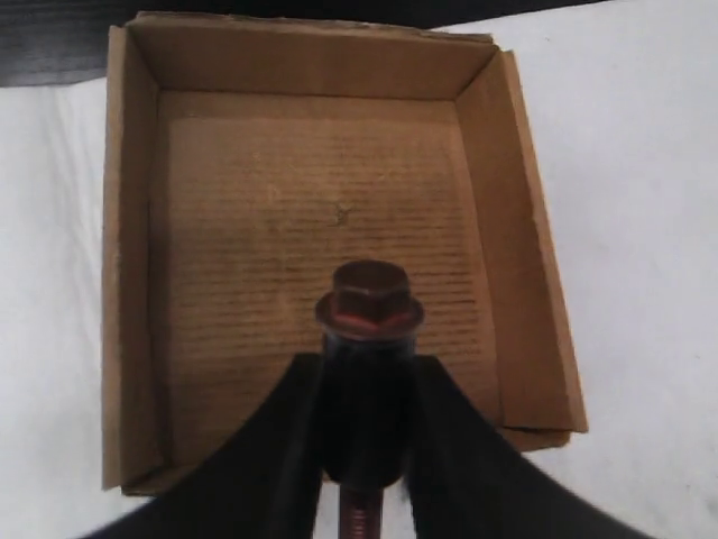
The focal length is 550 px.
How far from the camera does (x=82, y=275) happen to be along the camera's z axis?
0.206 meters

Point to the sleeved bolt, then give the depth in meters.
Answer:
(369, 301), 0.097 meters

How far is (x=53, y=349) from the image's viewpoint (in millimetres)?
197

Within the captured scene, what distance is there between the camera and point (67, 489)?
188 millimetres

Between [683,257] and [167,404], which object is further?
[683,257]

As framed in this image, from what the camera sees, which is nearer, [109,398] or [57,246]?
[109,398]

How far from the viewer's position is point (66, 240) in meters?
0.208

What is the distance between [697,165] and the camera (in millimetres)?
282

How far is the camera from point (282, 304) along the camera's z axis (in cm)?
21.6

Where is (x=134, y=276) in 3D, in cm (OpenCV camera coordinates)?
(-7.7, 1.1, 18.9)

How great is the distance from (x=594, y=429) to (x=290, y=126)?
18.1 centimetres

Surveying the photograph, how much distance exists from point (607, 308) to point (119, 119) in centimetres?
21.3

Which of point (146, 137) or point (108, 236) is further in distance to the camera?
point (146, 137)

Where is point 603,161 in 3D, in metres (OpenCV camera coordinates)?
(0.118, -0.041, 0.271)

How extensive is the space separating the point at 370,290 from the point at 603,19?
0.267 meters

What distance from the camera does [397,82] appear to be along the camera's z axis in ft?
0.788

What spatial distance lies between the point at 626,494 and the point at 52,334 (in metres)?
0.232

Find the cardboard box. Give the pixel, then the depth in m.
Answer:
[132,225], 0.192 m

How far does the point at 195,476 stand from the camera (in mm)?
72
